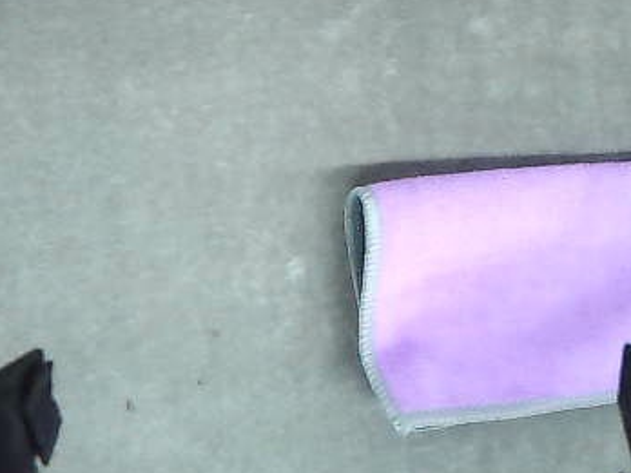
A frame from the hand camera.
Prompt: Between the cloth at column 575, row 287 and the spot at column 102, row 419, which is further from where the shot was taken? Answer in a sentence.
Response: Of the spot at column 102, row 419 and the cloth at column 575, row 287, the camera is farther from the cloth at column 575, row 287.

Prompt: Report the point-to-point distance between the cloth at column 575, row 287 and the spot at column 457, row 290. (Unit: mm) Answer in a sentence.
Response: The distance separating the cloth at column 575, row 287 and the spot at column 457, row 290 is roughly 64 millimeters.

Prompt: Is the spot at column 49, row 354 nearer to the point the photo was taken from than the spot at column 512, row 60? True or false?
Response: True

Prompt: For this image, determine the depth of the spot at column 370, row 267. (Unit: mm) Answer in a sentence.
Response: The spot at column 370, row 267 appears at a camera distance of 343 millimeters.

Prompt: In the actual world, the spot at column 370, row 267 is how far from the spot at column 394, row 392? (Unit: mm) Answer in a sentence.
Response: The distance of the spot at column 370, row 267 from the spot at column 394, row 392 is about 53 millimeters.

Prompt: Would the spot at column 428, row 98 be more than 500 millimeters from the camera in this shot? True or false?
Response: False

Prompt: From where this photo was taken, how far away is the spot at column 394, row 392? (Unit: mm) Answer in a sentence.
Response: The depth of the spot at column 394, row 392 is 349 millimeters.

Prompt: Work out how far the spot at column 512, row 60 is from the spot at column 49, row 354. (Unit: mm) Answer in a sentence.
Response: The Euclidean distance from the spot at column 512, row 60 to the spot at column 49, row 354 measures 246 millimeters.

